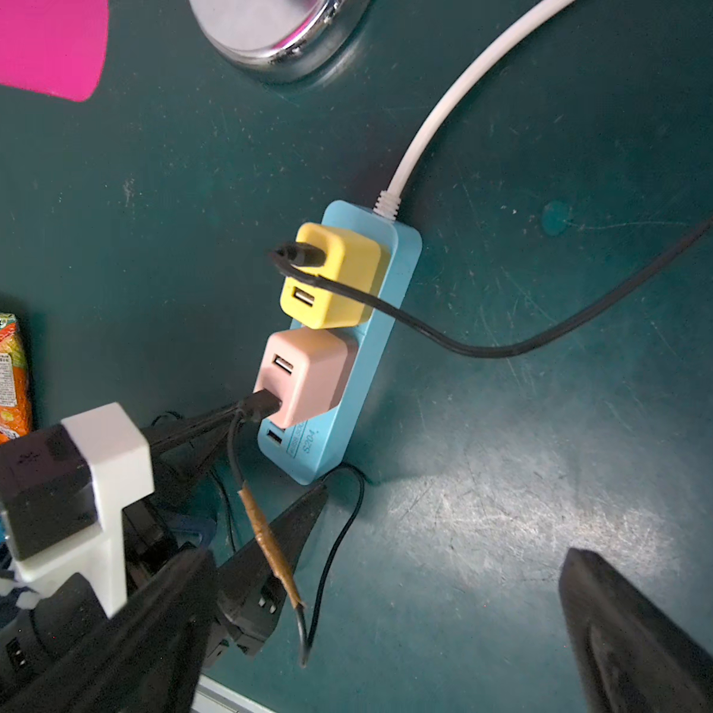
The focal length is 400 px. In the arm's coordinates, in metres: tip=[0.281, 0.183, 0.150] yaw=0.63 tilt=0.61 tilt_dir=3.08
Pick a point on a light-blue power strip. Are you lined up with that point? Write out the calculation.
Light-blue power strip: at (305, 449)
Spot straight below the gripper: (500, 427)
Gap right in the picture ≈ -0.113 m
Gap up in the picture ≈ -0.022 m
Picture right, in the arm's axes = (cos(yaw), sin(yaw)) = (cos(0.63), sin(0.63)) = (0.808, 0.589)
Picture up, in the arm's axes = (-sin(yaw), cos(yaw)) = (-0.589, 0.808)
Move = gap right · picture right + gap up · picture up = -0.113 · (0.808, 0.589) + (-0.022) · (-0.589, 0.808) = (-0.078, -0.084) m
New position = tip + move = (0.281, 0.183) + (-0.078, -0.084) = (0.203, 0.099) m
Length of the move = √((-0.078)² + (-0.084)²) = 0.115 m
Lined up (within 0.02 m)? 0.115 ≥ 0.02, so no
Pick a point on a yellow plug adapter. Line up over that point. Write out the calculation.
Yellow plug adapter: at (353, 265)
Spot straight below the gripper: (500, 427)
Gap right in the picture ≈ -0.059 m
Gap up in the picture ≈ 0.079 m
Picture right, in the arm's axes = (cos(yaw), sin(yaw)) = (cos(0.63), sin(0.63)) = (0.808, 0.589)
Picture up, in the arm's axes = (-sin(yaw), cos(yaw)) = (-0.589, 0.808)
Move = gap right · picture right + gap up · picture up = -0.059 · (0.808, 0.589) + 0.079 · (-0.589, 0.808) = (-0.094, 0.029) m
New position = tip + move = (0.281, 0.183) + (-0.094, 0.029) = (0.187, 0.212) m
Length of the move = √((-0.094)² + 0.029²) = 0.098 m
Lined up already (within 0.02 m)? 0.098 ≥ 0.02, so no
